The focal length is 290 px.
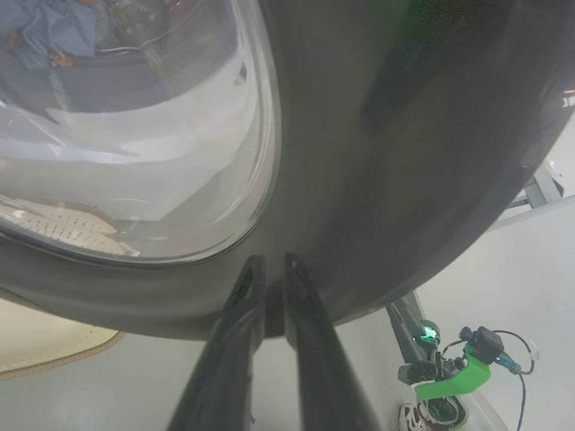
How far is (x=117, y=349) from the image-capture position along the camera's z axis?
512 millimetres

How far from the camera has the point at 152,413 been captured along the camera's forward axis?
49.9cm

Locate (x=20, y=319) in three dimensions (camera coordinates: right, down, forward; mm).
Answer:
(-421, 165, 441)

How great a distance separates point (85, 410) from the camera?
441 mm

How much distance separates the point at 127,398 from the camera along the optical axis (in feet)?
1.594

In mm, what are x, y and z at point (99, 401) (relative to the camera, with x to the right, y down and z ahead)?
(-303, 301, 459)

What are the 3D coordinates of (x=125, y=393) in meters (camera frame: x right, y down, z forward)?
(-0.275, 0.304, 0.489)

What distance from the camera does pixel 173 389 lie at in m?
0.537

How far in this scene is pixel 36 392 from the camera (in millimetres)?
412

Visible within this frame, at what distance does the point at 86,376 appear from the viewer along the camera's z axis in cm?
46.4

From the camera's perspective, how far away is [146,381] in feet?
1.704

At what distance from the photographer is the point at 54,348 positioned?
0.453 m
